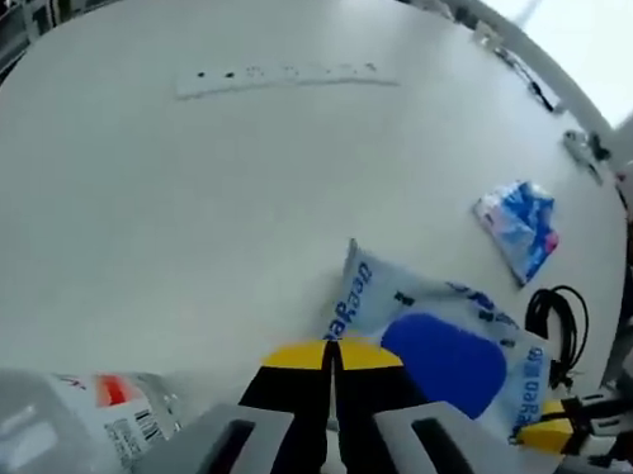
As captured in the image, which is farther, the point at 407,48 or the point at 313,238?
the point at 407,48

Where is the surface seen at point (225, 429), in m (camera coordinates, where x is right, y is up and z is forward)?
(-0.024, -0.051, 0.054)

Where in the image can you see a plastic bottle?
[55,421]

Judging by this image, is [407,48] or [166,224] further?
[407,48]

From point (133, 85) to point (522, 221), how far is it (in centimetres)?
45.1

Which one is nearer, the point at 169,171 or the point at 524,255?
the point at 169,171

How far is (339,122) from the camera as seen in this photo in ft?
0.819

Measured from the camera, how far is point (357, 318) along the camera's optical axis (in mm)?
154

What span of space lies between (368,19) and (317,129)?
452 mm

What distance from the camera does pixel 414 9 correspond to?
0.673 meters

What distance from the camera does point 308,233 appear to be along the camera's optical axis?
0.190 metres

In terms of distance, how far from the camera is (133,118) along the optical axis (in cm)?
19.8

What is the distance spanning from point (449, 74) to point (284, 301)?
508mm

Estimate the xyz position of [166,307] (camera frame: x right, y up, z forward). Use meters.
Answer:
(-0.094, -0.045, 0.146)

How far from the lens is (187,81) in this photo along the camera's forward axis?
232mm

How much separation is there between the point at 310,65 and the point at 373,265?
0.879 feet

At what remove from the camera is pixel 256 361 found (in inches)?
5.76

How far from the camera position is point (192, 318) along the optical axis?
0.147 metres
